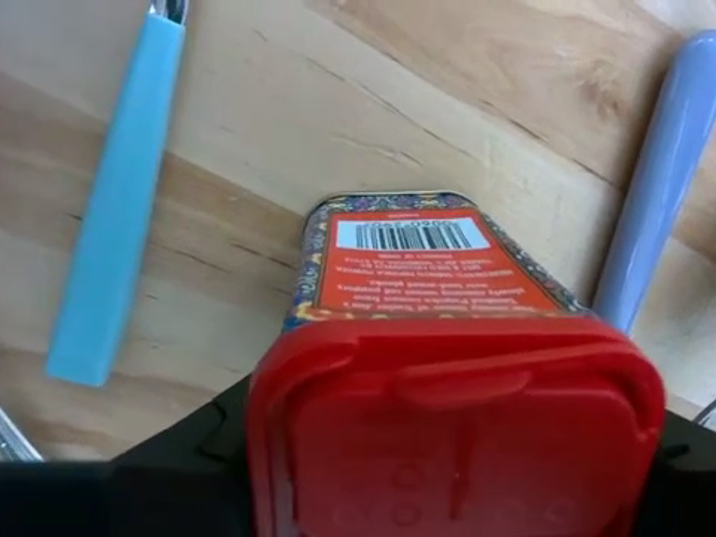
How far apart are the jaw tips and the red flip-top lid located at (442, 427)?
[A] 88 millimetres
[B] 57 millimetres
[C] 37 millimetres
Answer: B
